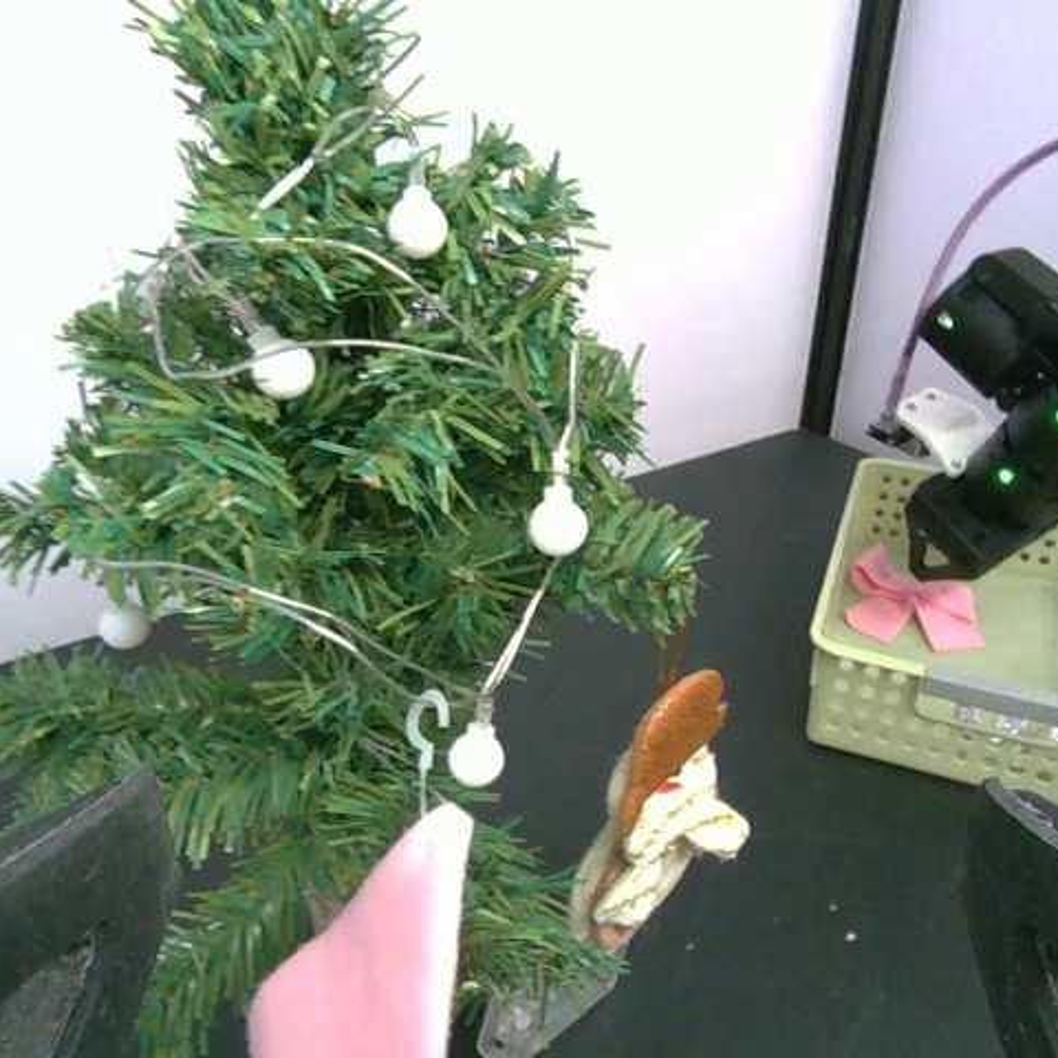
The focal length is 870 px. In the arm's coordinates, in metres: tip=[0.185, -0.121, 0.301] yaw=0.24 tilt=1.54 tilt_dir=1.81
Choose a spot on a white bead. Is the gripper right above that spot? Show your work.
White bead: at (477, 754)
Where the gripper would land: below the image
Error right in the image: about -0.025 m
Error up in the image: about 0.111 m
Image right, in the arm's axes = (cos(yaw), sin(yaw)) = (cos(0.24), sin(0.24)) = (0.971, 0.238)
Image up, in the arm's axes = (-sin(yaw), cos(yaw)) = (-0.238, 0.971)
Move = error right * image right + error up * image up = -0.025 * (0.971, 0.238) + 0.111 * (-0.238, 0.971) = (-0.051, 0.102) m
Target = tip + move = (0.185, -0.121) + (-0.051, 0.102) = (0.134, -0.019) m
Distance to move = sqrt((-0.051)^2 + 0.102^2) = 0.114 m
Lined up (within 0.02 m)? 0.114 >= 0.02, so no
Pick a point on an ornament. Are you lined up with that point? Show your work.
Ornament: at (417, 225)
Where the gripper would land: below the image
Error right in the image: about -0.041 m
Error up in the image: about 0.164 m
Image right, in the arm's axes = (cos(yaw), sin(yaw)) = (cos(0.24), sin(0.24)) = (0.971, 0.238)
Image up, in the arm's axes = (-sin(yaw), cos(yaw)) = (-0.238, 0.971)
Move = error right * image right + error up * image up = -0.041 * (0.971, 0.238) + 0.164 * (-0.238, 0.971) = (-0.079, 0.149) m
Target = tip + move = (0.185, -0.121) + (-0.079, 0.149) = (0.106, 0.028) m
Distance to move = sqrt((-0.079)^2 + 0.149^2) = 0.169 m
Lined up (within 0.02 m)? 0.169 >= 0.02, so no
